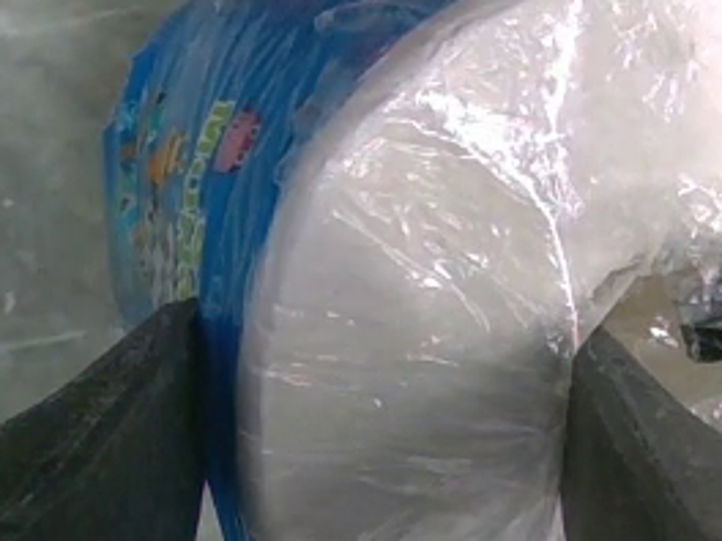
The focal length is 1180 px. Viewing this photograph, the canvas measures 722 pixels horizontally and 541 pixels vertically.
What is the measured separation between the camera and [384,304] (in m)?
0.128

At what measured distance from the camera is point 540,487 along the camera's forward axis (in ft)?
0.463

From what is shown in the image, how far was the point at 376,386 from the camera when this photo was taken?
5.13 inches

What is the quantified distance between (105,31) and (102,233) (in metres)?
0.045

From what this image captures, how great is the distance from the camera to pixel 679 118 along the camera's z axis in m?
0.133

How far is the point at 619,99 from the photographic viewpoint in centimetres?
12.9

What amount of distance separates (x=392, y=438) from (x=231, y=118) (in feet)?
0.149

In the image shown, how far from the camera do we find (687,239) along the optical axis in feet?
0.451

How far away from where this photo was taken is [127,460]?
0.339ft

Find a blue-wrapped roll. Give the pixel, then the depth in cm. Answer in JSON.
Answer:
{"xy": [570, 301], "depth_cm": 13.5}

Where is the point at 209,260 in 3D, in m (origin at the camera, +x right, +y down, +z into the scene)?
(-0.018, -0.001, 0.142)

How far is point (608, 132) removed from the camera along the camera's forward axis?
0.130 meters

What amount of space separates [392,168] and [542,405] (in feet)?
0.114

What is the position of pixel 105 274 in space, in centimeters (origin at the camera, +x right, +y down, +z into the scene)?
(-5.7, 0.0, 27.0)

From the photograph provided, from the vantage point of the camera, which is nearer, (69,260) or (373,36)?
(373,36)

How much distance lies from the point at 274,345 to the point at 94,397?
2.1 centimetres

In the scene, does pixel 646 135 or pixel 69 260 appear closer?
pixel 646 135
